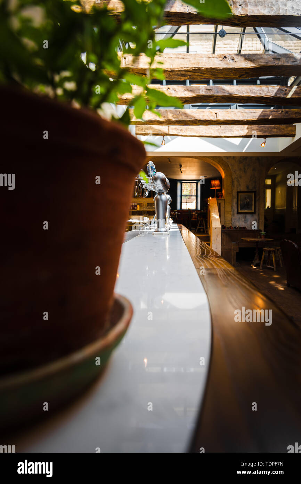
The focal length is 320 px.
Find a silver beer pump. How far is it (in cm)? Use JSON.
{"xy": [160, 196], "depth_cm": 168.1}
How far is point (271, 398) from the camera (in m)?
0.58
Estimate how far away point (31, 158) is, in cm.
56.1
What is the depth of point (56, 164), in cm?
56.8
